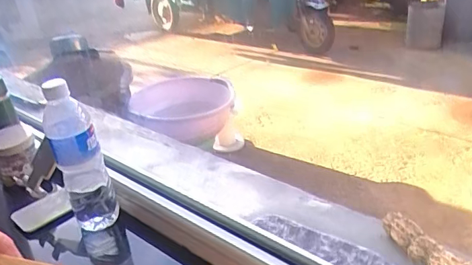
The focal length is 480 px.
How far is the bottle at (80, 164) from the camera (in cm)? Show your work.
Edge pixels: (50, 79), (105, 229)
Actual size: about 22.5 cm
Size in the image = sqrt((105 - 50)^2 + (229 - 79)^2) = 160 px
Depth = focal length * actual size / size in the image = 480 * 22.5 / 160 = 67.5 cm
